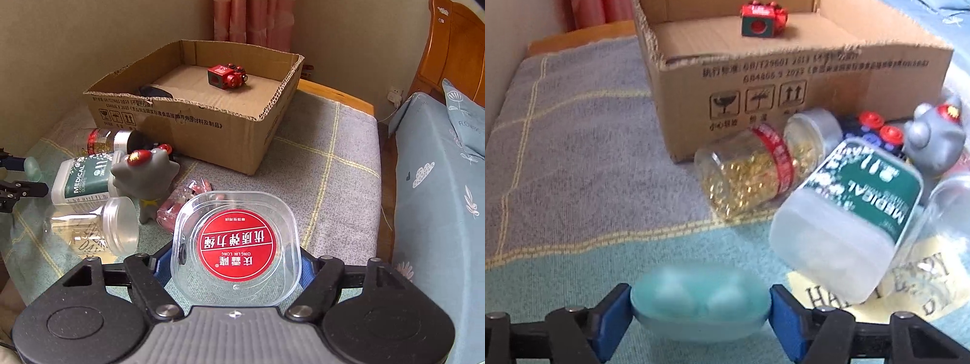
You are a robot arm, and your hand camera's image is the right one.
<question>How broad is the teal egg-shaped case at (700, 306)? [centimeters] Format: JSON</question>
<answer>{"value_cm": 3.2}</answer>
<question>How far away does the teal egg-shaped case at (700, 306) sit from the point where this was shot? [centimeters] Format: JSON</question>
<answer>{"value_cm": 12.7}</answer>
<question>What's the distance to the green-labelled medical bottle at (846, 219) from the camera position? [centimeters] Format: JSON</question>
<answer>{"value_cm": 16.6}</answer>
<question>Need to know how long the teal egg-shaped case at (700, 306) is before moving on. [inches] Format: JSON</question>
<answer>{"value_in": 2.1}</answer>
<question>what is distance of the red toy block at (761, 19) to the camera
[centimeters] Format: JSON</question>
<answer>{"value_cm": 34.3}</answer>
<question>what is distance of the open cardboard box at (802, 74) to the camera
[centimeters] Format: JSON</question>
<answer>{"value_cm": 22.0}</answer>
